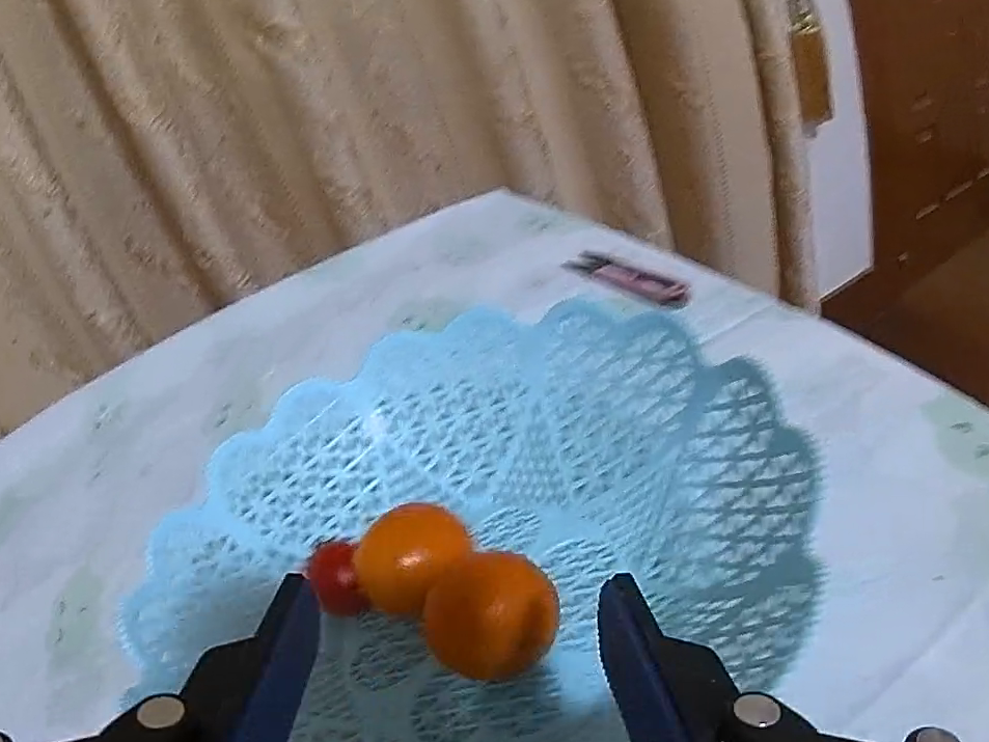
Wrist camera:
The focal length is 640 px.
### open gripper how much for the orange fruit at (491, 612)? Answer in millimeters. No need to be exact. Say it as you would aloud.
Thirty-eight millimetres.

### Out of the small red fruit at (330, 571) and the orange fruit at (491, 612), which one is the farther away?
The small red fruit.

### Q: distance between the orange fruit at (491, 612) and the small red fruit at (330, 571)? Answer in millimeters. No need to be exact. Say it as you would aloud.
Seventy-six millimetres.

